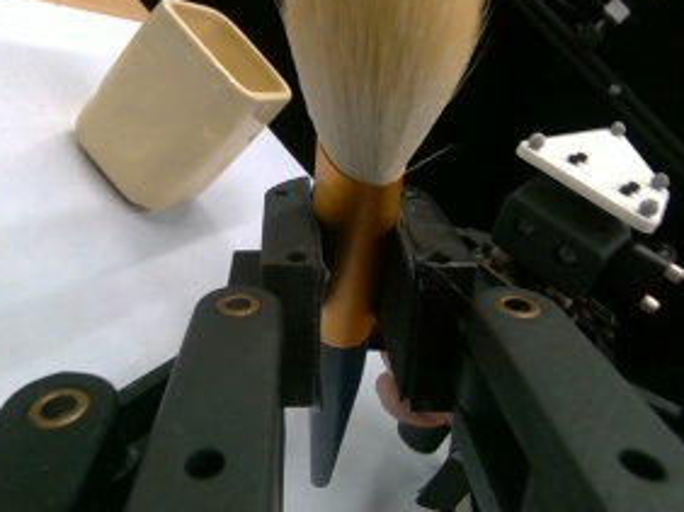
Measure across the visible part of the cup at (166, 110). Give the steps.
Actual size: about 13.0 cm
Edge pixels: (105, 172), (242, 35)
Size in the image = sqrt((242 - 105)^2 + (172 - 35)^2) = 194 px
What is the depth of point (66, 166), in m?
0.321
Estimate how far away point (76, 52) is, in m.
0.412
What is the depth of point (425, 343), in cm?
8.5
